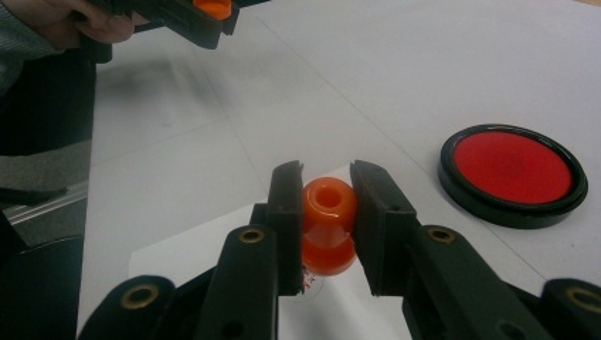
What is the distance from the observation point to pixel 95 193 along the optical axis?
0.674 ft

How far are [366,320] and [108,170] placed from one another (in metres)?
0.199

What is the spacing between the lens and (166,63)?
0.334 metres

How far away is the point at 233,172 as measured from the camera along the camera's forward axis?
0.674 ft

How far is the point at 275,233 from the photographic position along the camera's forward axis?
0.223ft

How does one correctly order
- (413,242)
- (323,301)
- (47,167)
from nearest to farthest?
(413,242)
(323,301)
(47,167)

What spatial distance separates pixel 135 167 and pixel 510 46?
33.6 centimetres

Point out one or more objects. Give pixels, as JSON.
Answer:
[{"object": "red imprint", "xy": [308, 281]}]

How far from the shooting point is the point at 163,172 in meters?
0.213

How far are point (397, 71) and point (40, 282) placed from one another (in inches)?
13.58

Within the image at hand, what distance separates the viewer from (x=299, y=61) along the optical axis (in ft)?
0.996

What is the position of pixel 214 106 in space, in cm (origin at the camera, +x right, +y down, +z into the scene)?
(-7.3, -5.4, 26.4)

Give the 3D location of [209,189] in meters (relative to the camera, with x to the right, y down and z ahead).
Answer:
(-0.058, 0.013, 0.197)

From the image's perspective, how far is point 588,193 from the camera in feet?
0.539

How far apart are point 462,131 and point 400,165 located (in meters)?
0.043

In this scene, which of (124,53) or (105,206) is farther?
(124,53)

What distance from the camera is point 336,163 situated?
20.1 centimetres

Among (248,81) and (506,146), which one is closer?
(506,146)
